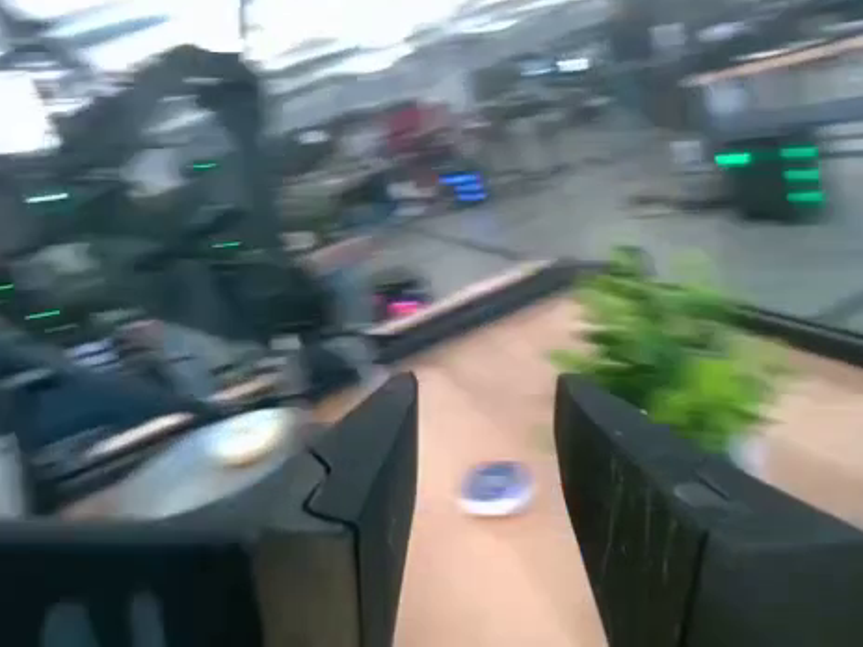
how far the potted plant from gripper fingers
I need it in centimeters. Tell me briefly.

About 18.6cm from the potted plant.

